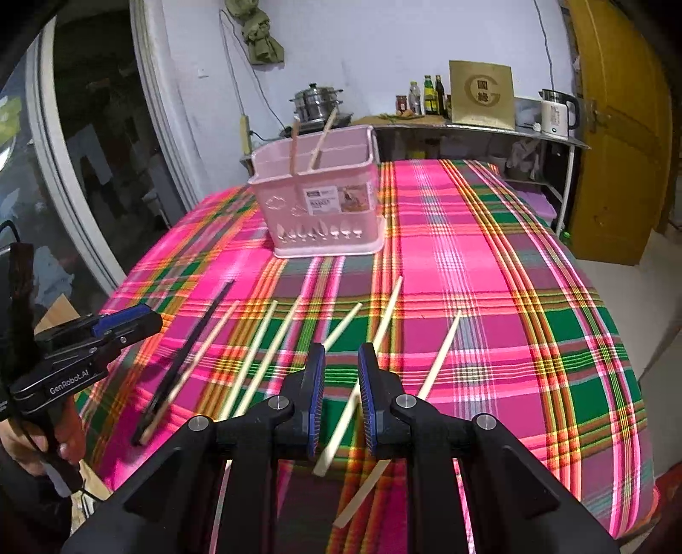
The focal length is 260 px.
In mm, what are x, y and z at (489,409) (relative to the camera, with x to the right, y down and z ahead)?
(106, 88, 149)

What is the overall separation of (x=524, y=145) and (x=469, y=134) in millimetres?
328

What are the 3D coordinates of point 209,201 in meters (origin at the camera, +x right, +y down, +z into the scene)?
(-0.371, -0.241, 0.654)

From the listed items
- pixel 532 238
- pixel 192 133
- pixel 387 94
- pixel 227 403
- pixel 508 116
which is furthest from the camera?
pixel 387 94

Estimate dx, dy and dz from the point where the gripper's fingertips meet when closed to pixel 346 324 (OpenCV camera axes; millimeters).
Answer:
(5, -2, 106)

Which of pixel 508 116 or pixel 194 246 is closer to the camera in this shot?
pixel 194 246

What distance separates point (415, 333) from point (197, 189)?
1331mm

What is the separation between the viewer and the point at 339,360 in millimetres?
209

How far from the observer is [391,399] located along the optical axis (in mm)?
77

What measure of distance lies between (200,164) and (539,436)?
4.752 ft

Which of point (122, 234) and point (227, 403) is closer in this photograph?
point (227, 403)

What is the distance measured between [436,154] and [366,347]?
1.533 metres

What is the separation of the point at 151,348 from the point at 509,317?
1.292 feet

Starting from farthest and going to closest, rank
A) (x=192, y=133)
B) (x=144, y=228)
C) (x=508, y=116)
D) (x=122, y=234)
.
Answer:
(x=144, y=228)
(x=122, y=234)
(x=192, y=133)
(x=508, y=116)

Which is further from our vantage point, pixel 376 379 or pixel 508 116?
pixel 508 116

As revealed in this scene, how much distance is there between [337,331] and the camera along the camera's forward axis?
0.230m

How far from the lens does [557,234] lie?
1032mm

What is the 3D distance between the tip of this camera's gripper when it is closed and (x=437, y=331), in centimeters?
11.5

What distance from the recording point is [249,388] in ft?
0.662

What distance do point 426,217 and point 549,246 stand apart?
0.594 ft

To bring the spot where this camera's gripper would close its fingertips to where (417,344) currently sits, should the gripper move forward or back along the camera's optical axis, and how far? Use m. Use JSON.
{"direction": "forward", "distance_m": 0.075}

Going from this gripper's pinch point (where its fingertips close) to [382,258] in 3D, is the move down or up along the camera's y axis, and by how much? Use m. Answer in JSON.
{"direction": "up", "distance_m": 0.068}

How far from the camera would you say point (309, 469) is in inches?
5.69

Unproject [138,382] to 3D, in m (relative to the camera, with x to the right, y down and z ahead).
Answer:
(-0.230, 0.110, 0.219)

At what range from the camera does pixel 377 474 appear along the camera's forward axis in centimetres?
13.3

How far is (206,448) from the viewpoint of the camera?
0.178ft

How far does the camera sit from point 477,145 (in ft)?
3.940
